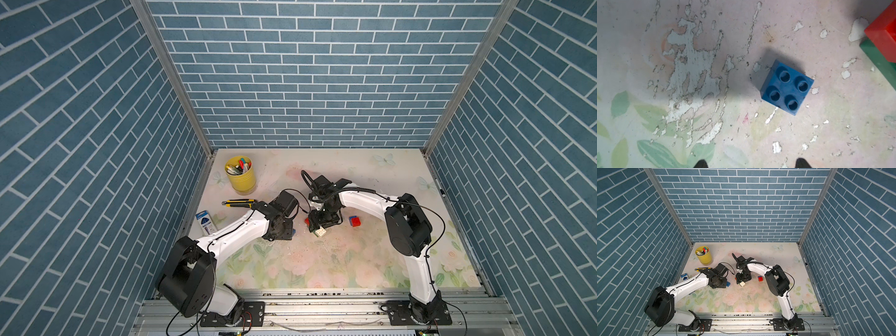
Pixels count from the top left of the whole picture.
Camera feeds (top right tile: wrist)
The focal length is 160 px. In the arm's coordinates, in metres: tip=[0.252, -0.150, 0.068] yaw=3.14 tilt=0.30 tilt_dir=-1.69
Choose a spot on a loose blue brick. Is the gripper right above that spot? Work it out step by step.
Loose blue brick: at (786, 86)
Going straight down, the gripper lands at: (749, 116)
Gap right in the image ~ 0.029 m
Gap up in the image ~ 0.031 m
Image right, in the arm's axes = (cos(yaw), sin(yaw)) = (cos(3.14), sin(3.14)) = (-1.000, 0.002)
Image up, in the arm's axes = (-sin(yaw), cos(yaw)) = (-0.002, -1.000)
Move = gap right * image right + gap up * image up = 0.029 * (-1.000, 0.002) + 0.031 * (-0.002, -1.000) = (-0.029, -0.031) m
Target = tip + move = (0.252, -0.150) + (-0.029, -0.031) = (0.223, -0.181) m
Distance to move = sqrt((-0.029)**2 + (-0.031)**2) = 0.042 m
Lined up (within 0.02 m)? 0.042 >= 0.02, so no
